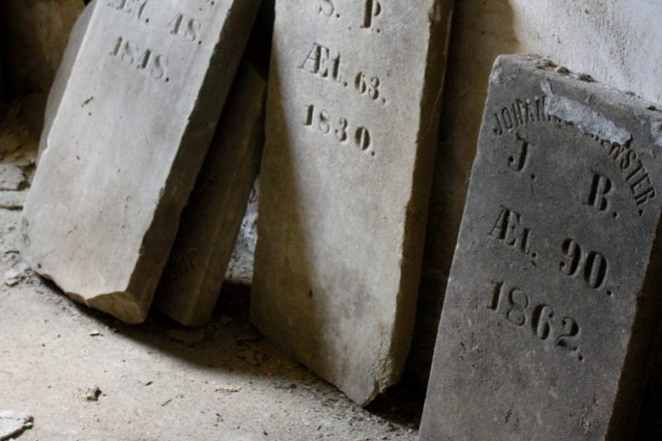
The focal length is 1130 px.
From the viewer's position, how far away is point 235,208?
343cm

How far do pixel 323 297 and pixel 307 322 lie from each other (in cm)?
11

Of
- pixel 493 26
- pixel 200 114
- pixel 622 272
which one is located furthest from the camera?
pixel 200 114

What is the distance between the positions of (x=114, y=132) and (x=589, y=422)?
1850mm

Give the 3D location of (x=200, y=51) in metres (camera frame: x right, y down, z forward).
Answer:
(-0.39, -0.50, 3.34)

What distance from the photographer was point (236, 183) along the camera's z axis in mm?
3418

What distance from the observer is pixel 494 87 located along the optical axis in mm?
2620

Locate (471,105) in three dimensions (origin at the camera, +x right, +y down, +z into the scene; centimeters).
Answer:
(37, -30, 292)

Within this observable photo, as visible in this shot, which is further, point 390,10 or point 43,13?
point 43,13

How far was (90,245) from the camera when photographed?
3.56 meters

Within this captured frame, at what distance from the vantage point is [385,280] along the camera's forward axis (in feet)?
9.93

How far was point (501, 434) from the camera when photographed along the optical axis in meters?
2.65

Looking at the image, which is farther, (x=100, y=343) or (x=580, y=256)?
(x=100, y=343)

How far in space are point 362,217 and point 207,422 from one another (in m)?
0.70

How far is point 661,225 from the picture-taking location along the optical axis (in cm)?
230

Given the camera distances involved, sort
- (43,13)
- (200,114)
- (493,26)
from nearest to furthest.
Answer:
1. (493,26)
2. (200,114)
3. (43,13)

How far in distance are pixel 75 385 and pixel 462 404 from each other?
1.15m

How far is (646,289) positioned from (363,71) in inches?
40.8

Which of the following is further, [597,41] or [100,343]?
[100,343]

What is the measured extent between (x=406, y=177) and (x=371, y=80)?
0.28 m

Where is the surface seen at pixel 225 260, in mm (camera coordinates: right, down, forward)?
(-322, 121, 3468)

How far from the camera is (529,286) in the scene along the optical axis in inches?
101

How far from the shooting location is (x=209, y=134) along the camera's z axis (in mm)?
3375
